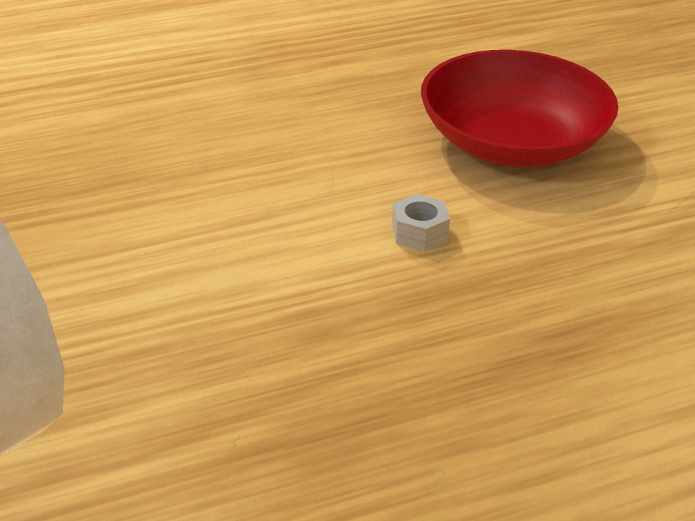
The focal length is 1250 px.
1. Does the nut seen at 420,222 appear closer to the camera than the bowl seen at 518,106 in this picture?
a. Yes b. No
a. Yes
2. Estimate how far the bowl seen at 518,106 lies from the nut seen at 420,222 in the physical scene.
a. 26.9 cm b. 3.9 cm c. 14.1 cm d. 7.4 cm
c. 14.1 cm
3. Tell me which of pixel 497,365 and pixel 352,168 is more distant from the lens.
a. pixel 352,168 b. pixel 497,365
a. pixel 352,168
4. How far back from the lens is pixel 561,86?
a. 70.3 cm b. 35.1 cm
a. 70.3 cm
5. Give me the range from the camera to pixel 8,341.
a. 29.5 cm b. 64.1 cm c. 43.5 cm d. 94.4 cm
a. 29.5 cm
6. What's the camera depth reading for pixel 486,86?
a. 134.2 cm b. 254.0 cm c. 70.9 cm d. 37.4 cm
c. 70.9 cm
